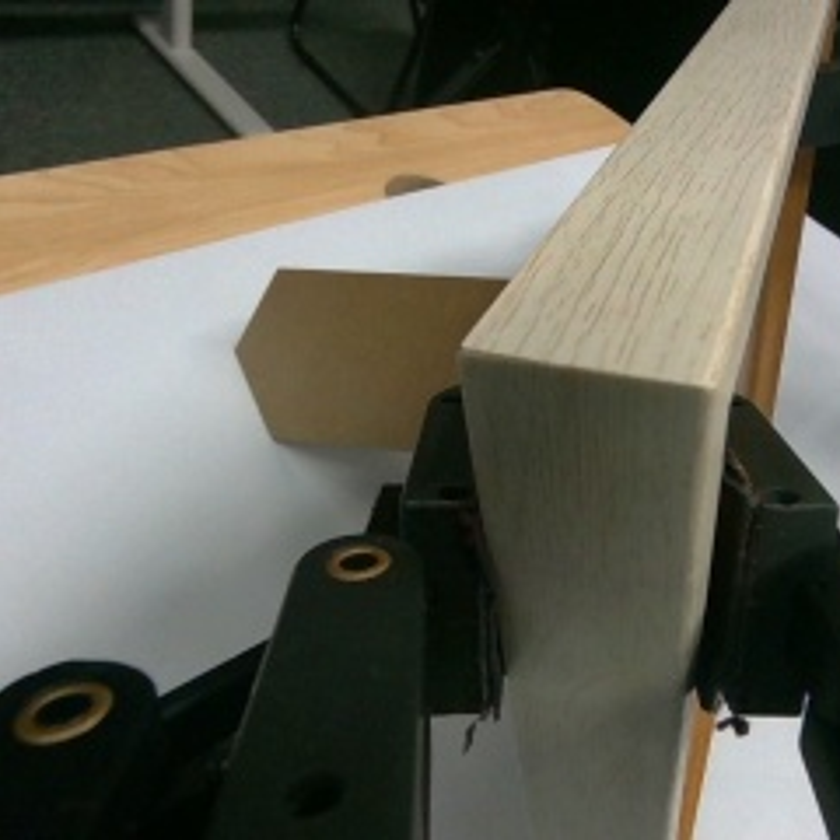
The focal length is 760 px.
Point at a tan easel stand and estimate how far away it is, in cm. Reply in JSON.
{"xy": [358, 351], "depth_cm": 26.0}
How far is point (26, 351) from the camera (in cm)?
26.6
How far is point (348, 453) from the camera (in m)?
0.28
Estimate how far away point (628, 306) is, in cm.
6.9
